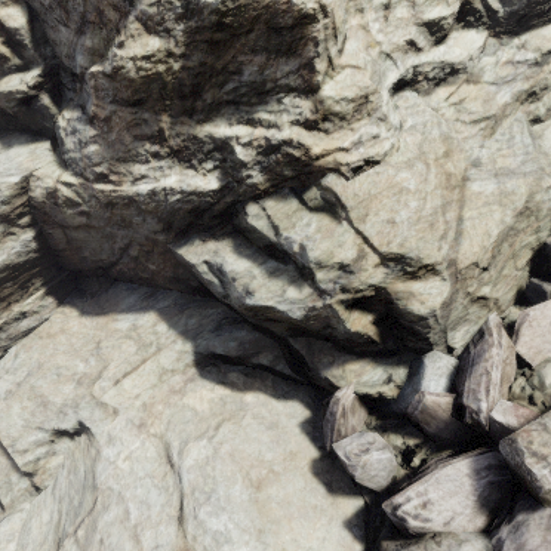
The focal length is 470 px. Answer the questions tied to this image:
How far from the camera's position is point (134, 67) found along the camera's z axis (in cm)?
456

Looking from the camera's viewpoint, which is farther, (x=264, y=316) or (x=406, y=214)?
(x=264, y=316)

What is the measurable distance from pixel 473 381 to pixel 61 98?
568 centimetres

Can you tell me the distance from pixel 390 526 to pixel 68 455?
15.4 ft

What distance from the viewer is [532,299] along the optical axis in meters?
5.52

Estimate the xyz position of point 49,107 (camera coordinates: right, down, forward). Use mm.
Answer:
(-2772, -2040, 5726)

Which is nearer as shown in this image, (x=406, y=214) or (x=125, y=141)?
(x=406, y=214)

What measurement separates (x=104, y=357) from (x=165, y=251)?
2.02 meters

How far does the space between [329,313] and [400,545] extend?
2.31 meters

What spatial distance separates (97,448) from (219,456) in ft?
6.56

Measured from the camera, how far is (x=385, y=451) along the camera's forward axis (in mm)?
5020

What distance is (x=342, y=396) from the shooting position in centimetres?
533

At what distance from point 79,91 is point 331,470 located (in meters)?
5.33

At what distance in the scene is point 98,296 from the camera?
7449 millimetres

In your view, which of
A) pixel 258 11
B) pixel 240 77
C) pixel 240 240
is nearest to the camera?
pixel 258 11

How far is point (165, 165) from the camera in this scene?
17.4 feet

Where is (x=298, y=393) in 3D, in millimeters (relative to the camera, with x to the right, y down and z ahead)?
(292, 1602, 6367)

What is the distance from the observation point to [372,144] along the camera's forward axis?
4850 mm

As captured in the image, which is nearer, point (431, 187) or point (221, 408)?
point (431, 187)

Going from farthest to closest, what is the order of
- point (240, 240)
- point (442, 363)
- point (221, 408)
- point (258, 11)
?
point (221, 408), point (240, 240), point (442, 363), point (258, 11)

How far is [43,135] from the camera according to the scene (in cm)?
613

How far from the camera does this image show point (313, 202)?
16.6 ft

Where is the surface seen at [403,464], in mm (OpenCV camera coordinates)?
(1356, 2031, 5079)
